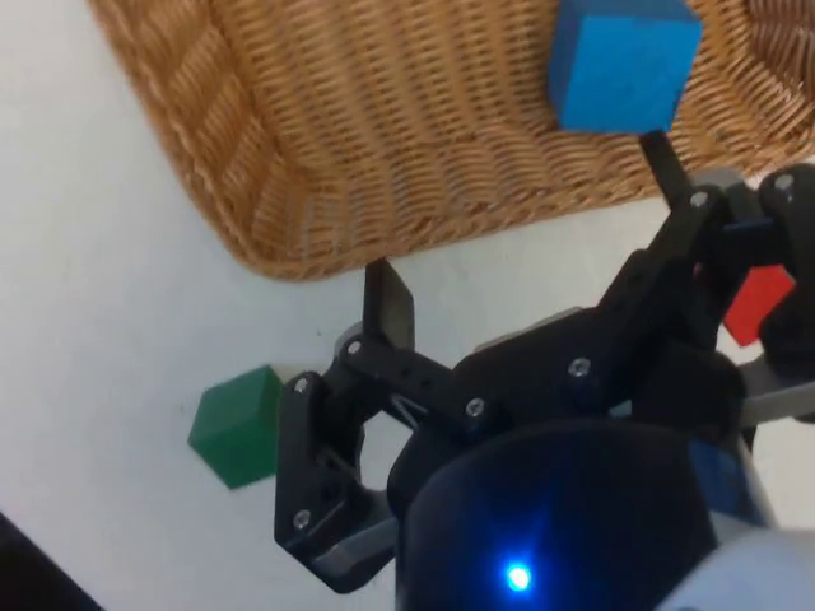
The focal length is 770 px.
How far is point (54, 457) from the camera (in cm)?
54.0
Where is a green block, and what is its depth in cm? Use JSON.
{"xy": [233, 433], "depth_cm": 45.9}
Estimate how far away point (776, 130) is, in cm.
35.4
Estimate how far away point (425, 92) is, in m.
0.38
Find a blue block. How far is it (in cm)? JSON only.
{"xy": [624, 54], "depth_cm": 31.5}
